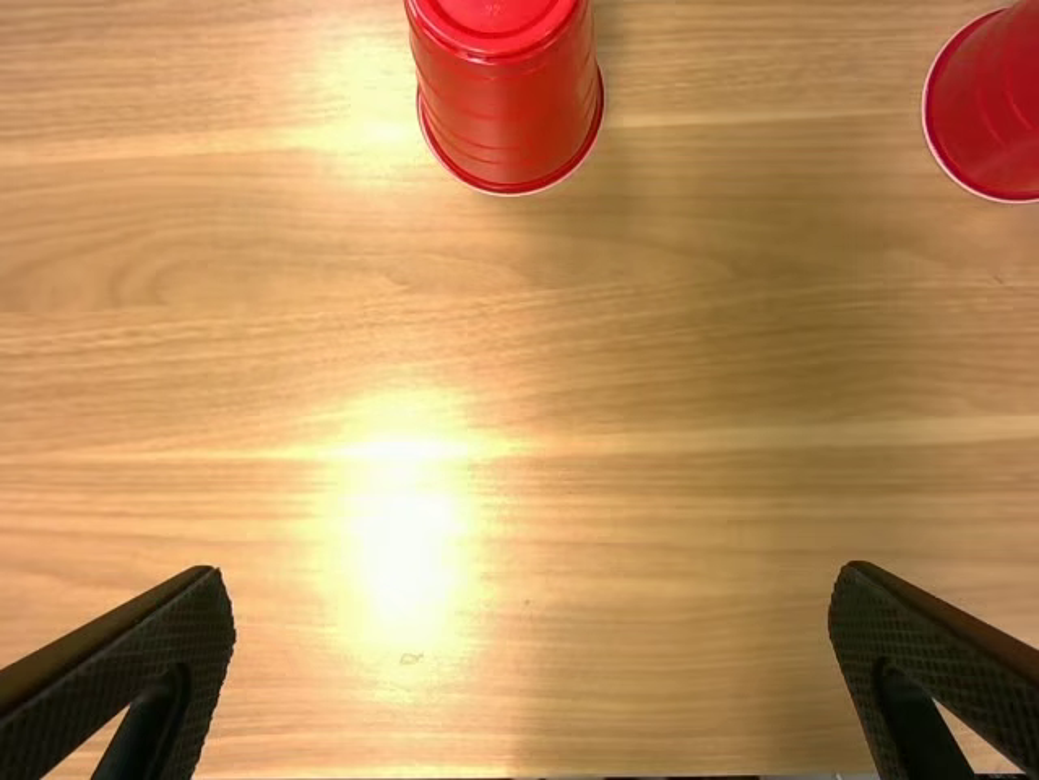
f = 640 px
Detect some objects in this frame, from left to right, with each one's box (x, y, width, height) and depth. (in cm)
- red plastic cup: [404, 0, 200, 195], 23.6 cm
- red plastic cup: [924, 0, 115, 203], 28.5 cm

